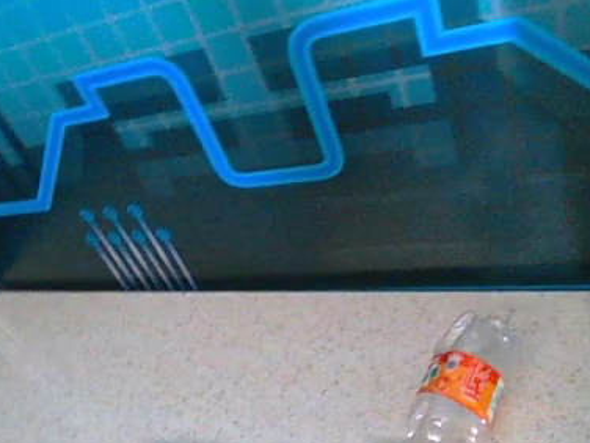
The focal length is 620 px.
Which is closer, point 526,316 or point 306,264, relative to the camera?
point 526,316

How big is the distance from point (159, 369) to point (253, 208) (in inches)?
8.34

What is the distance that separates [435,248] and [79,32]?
15.10 inches

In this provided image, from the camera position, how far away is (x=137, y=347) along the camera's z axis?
703 mm

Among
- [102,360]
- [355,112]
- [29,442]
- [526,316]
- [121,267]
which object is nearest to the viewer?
[355,112]

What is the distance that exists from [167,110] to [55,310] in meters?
0.39

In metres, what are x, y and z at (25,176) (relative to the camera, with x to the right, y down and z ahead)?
(-0.315, -0.053, 0.699)

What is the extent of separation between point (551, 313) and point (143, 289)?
48.5 cm

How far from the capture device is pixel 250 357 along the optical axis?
0.64 m

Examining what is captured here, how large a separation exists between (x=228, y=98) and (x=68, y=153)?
0.705ft

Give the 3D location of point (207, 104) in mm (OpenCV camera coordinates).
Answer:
(-79, -104, 557)

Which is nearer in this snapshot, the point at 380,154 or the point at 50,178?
the point at 380,154

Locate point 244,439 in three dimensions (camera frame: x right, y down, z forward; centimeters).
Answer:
(-4.8, 20.6, 56.6)

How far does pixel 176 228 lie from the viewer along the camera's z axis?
68.9cm

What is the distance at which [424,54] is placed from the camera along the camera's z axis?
473 mm

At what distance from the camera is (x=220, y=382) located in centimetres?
62.6

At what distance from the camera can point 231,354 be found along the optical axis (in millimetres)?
650

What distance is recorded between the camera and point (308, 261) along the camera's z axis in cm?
66.5

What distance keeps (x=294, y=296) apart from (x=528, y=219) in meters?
0.26

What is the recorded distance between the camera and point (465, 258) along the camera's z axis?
60.1 centimetres

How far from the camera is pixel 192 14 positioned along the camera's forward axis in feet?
1.64

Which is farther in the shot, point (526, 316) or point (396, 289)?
point (396, 289)

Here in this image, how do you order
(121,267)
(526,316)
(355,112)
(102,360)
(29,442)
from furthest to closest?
(121,267) → (102,360) → (29,442) → (526,316) → (355,112)
